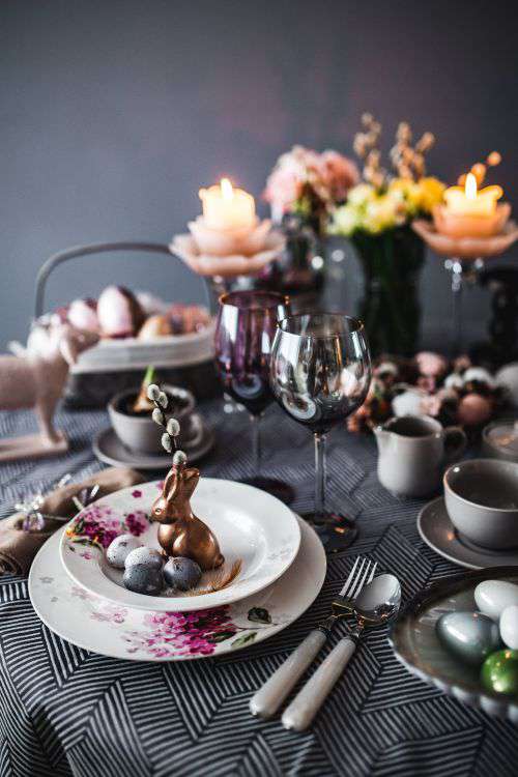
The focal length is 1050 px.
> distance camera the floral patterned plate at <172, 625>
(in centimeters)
92.6 centimeters
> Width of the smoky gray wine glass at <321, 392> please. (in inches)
3.5 inches
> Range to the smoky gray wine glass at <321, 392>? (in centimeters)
100.4 centimeters
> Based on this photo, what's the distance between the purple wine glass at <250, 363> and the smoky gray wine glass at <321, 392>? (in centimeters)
13.0 centimeters
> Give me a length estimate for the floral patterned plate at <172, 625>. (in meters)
0.242 meters
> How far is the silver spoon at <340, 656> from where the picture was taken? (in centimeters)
88.9 centimeters
